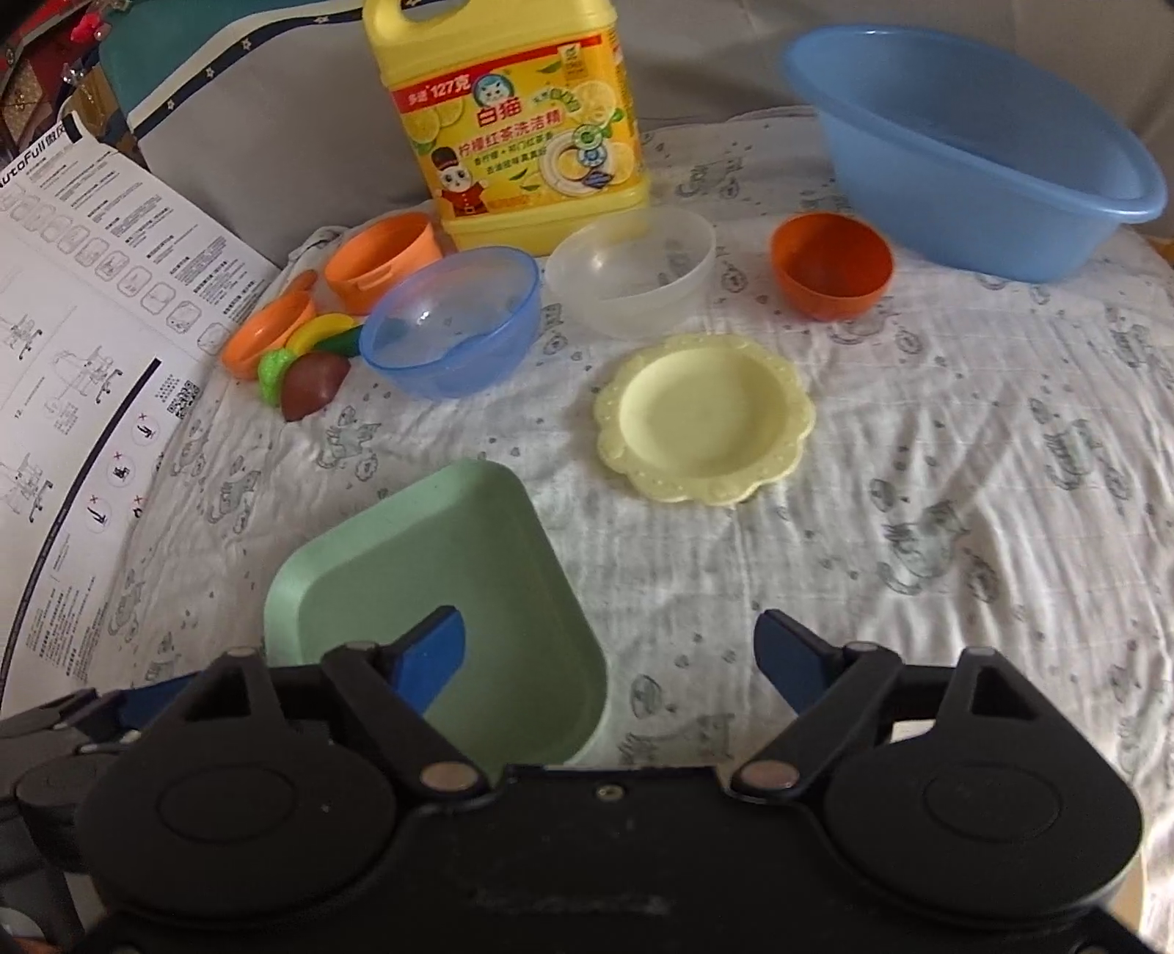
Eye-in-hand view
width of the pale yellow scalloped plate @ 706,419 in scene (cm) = 9.7
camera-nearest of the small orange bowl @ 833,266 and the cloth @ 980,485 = cloth
